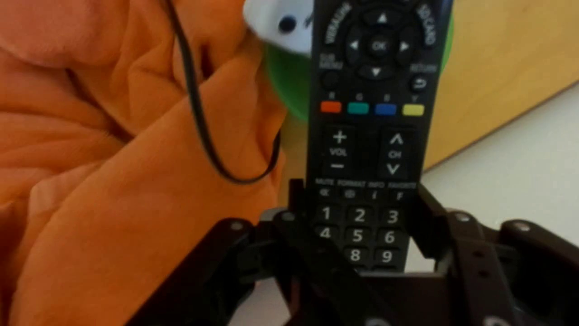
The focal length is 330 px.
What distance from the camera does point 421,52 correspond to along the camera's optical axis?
12.5 cm

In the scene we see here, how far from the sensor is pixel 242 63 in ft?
0.725

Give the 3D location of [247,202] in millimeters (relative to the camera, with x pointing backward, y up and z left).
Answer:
(-258, -30, 34)

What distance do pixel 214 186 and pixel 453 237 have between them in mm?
173

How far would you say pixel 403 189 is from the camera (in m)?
0.145

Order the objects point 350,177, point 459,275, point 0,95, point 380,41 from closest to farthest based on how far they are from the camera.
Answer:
1. point 459,275
2. point 380,41
3. point 350,177
4. point 0,95

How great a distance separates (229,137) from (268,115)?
0.041 metres

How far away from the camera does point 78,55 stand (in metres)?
0.235

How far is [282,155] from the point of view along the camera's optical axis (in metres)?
0.282

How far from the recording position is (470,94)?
28.4 centimetres

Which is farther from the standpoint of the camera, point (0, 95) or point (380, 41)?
point (0, 95)

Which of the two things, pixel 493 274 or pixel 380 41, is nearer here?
pixel 493 274

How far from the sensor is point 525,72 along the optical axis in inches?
10.96

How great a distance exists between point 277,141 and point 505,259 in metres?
0.184

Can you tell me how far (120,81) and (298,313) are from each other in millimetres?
238

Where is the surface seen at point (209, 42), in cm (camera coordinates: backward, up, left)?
(-22.5, 8.2, 5.6)

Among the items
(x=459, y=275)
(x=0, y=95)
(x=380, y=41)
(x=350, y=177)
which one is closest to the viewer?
(x=459, y=275)

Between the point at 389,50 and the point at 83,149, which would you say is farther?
the point at 83,149

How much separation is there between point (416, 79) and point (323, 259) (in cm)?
7.9

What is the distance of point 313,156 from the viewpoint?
0.469ft

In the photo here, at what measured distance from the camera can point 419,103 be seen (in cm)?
13.2

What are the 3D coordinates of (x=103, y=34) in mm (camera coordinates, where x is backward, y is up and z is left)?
(-232, 91, 131)
